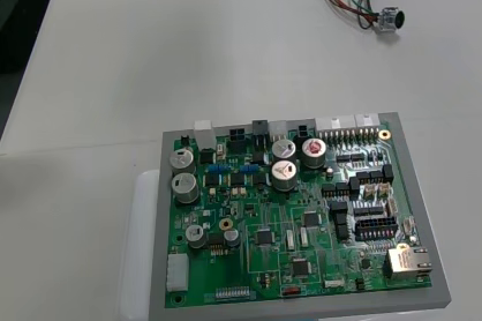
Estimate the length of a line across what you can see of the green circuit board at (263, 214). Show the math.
Actual size ≈ 16.8 cm
Endpoints: (170, 222), (408, 203)
Size in the image = √((408 − 170)² + (222 − 203)²) = 239 px
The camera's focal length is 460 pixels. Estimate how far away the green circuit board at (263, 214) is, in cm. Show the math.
Distance from the camera = focal length × actual size / size in the image = 460 × 16.8 / 239 = 32.3 cm
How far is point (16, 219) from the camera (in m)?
0.507
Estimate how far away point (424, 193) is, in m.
0.499
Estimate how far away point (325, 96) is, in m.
0.588
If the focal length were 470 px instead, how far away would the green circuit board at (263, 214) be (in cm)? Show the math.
Distance from the camera = focal length × actual size / size in the image = 470 × 16.8 / 239 = 33.0 cm
